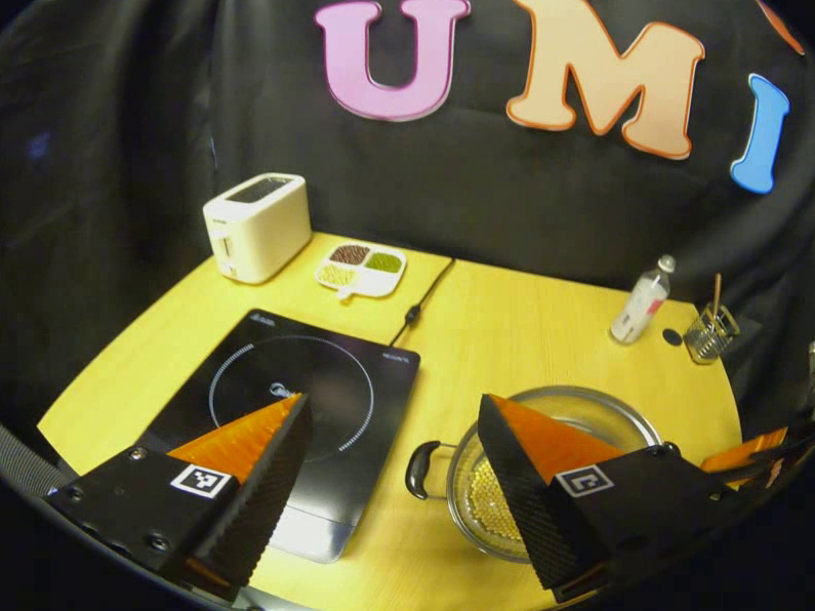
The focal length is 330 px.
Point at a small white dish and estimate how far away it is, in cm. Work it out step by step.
Location: (361, 269)
Opposite edges: (317, 270), (404, 270)
Size in pixels = 404 - 317 = 87 px
Real size: about 16.9 cm
Distance = focal length * real size / size in pixels = 330 * 16.9 / 87 = 64.1 cm
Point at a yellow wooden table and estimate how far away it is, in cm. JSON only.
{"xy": [518, 316], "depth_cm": 53.9}
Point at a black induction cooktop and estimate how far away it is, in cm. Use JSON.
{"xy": [340, 403], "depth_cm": 33.5}
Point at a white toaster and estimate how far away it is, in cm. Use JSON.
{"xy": [256, 227], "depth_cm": 52.4}
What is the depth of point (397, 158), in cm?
57.6
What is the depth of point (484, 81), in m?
0.434
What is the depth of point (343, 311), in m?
0.543
